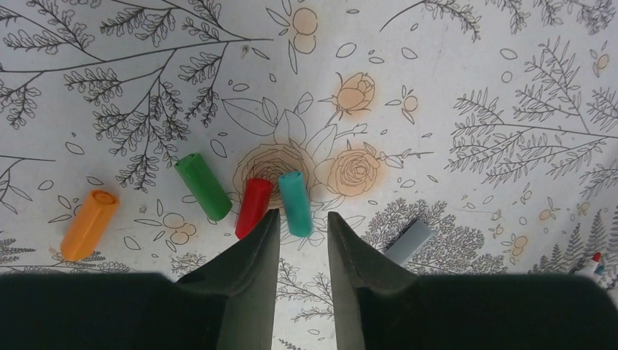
range to pixel x=470, y=110 ... 0.163 meters
pixel x=243, y=320 depth estimate ... 0.062 meters
pixel x=432, y=249 minus pixel x=102, y=243 depth ... 0.052 meters
